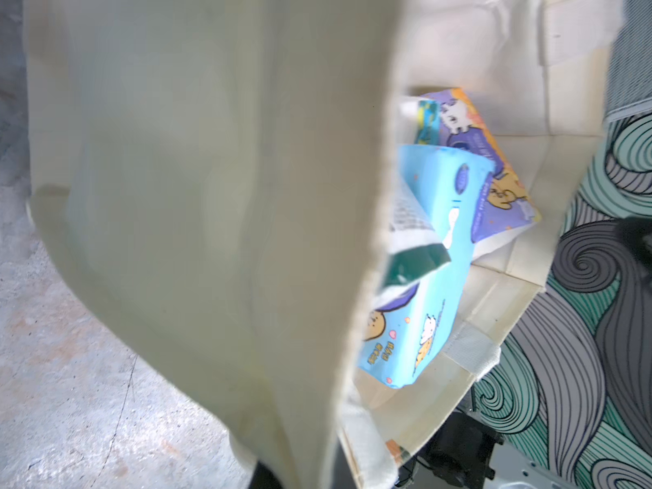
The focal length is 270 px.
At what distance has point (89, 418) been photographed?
22.6 cm

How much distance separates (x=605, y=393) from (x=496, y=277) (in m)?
0.527

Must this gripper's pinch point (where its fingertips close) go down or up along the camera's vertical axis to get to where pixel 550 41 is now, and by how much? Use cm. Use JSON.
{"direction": "up", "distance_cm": 18.3}

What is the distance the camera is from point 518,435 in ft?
2.262

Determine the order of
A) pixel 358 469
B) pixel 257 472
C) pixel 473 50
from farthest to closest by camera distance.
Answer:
pixel 473 50 → pixel 358 469 → pixel 257 472

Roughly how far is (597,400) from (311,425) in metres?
0.785

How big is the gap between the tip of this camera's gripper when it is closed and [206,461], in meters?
0.292

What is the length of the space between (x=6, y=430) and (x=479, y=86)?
477 mm

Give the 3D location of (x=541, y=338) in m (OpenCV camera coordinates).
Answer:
(0.467, 0.193, 0.653)

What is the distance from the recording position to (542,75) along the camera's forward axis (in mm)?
231

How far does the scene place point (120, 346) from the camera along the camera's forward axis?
0.246 m

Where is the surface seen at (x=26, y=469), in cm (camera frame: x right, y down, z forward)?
(-24.9, 17.4, 19.7)

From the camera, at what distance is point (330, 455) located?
0.216 feet

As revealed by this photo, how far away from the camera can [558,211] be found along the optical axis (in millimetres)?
272

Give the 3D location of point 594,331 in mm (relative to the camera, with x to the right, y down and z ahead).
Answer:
(522, 160, 595)

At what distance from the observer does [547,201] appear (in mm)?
276

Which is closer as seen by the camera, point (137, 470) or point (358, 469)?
point (358, 469)

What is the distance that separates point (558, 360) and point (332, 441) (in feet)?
2.524

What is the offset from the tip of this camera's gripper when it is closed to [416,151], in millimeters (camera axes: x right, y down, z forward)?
(60, -101, 68)

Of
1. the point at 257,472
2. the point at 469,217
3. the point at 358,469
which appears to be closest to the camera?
the point at 257,472

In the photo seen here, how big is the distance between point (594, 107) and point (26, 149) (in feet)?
1.549

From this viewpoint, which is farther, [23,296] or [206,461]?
[206,461]

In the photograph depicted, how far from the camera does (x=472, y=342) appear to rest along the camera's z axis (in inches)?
10.17

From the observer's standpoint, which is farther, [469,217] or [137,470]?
[137,470]

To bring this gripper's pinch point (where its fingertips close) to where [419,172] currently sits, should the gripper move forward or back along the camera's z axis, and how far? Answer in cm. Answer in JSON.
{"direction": "forward", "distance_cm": 6.8}

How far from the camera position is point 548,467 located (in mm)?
652

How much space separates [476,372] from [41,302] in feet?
1.222
